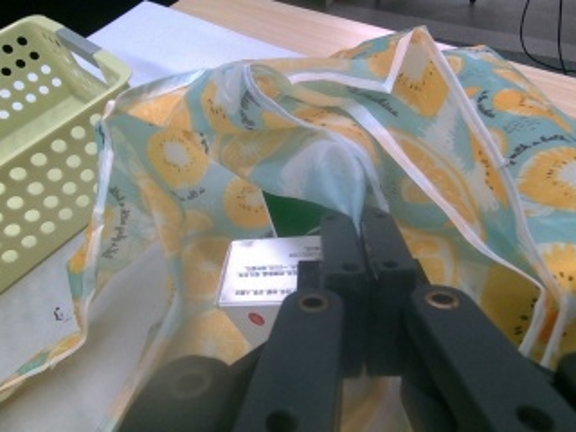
Q: I'd like the distance from the camera to point (555,47).
A: 123.9 cm
Q: Which is further into the scene, point (474,33) or point (72,119)?
A: point (474,33)
Q: Looking at this photo, is point (78,135) farther from the camera than point (315,186)? Answer yes or no.
A: yes
Q: Depth of point (328,332) from the viewer?
A: 6.2 cm
Q: What's the distance to point (517,60) from the camera position?
A: 126.0 cm
